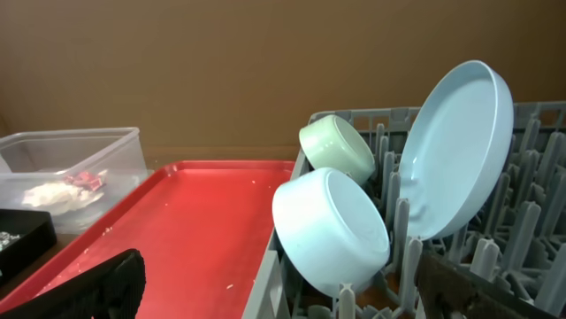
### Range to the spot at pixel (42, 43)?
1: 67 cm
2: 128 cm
1

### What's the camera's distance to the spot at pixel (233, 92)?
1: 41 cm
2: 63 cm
2

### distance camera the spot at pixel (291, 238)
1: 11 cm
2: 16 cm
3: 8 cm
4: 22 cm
4

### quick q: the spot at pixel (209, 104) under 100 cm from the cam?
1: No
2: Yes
2

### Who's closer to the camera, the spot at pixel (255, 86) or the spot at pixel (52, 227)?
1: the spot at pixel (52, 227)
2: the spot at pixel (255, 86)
1

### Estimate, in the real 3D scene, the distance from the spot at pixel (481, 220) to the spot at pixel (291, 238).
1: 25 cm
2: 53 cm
1

